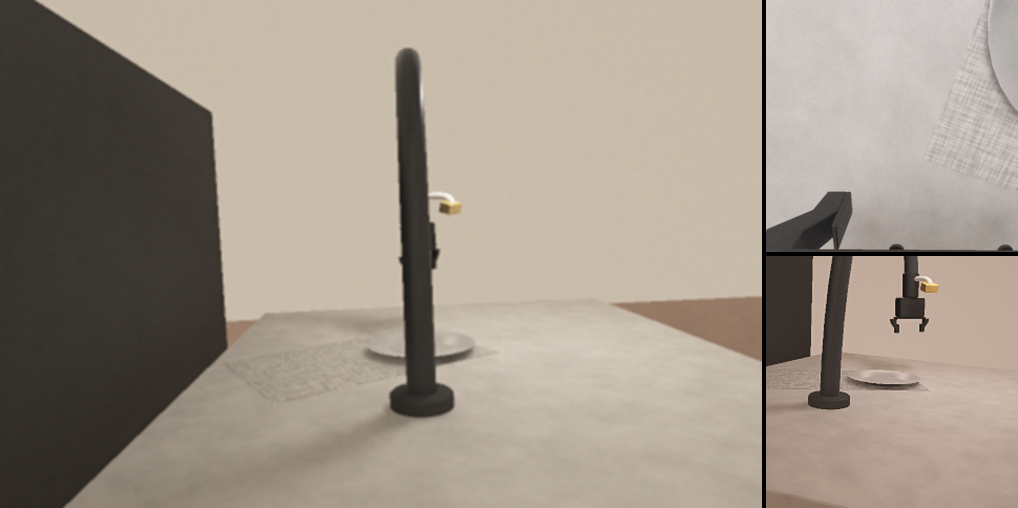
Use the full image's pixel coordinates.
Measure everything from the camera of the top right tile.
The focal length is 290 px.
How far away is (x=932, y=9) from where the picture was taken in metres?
0.240

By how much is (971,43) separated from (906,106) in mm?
78

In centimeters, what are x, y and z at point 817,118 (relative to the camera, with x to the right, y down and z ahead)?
(-6.9, -0.7, 28.0)

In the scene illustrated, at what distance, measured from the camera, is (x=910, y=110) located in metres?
0.266

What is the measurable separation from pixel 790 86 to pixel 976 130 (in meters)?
0.174

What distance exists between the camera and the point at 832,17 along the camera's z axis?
25.3 centimetres

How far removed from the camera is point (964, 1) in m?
0.235

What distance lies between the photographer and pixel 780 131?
0.289m

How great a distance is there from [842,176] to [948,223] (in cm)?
11.7

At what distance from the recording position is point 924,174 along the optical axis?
11.09 inches

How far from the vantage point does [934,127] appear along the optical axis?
0.878ft

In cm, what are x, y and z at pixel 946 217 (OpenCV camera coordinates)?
(5.5, 9.2, 29.2)

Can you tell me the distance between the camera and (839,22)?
254 mm

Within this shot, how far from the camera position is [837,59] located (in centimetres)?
26.3

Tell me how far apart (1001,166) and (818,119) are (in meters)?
0.178

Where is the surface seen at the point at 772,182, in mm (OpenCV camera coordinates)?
(-120, 57, 306)
